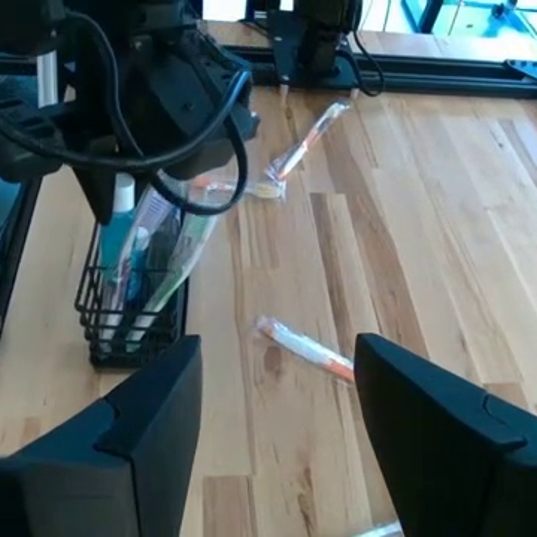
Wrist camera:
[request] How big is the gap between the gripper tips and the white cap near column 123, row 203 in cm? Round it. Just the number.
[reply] 26
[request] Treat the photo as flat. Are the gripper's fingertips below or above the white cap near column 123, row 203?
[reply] below
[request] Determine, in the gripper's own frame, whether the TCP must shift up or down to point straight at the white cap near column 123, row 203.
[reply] down
